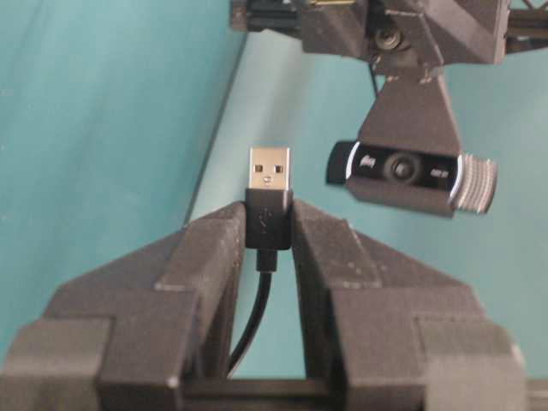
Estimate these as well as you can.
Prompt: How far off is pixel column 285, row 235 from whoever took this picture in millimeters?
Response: 160 mm.

